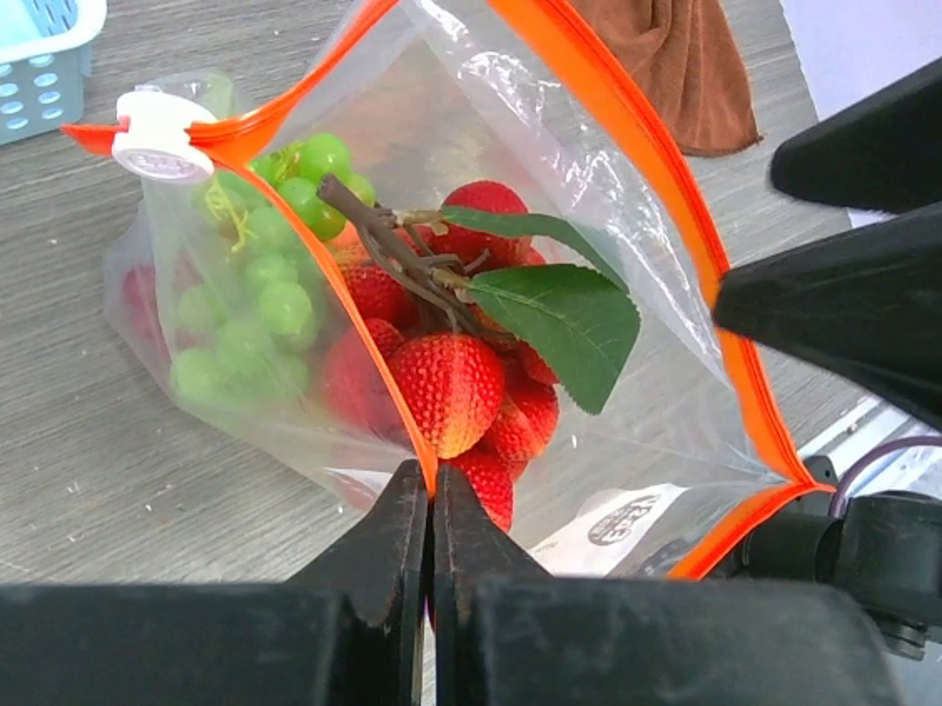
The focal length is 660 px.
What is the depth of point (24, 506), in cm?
29.0
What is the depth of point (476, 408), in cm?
19.0
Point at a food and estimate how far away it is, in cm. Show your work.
Position in the image: (448, 376)
Opposite edges: (430, 336), (480, 436)
Apparent size = √((480 − 430)² + (436 − 336)²) = 112 px
True size ≈ 3.3 cm
Depth = focal length × true size ÷ apparent size = 660 × 3.3 ÷ 112 = 19.4 cm
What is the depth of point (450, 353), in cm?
18.6
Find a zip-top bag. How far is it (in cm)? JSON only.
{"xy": [448, 254], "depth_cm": 19.1}
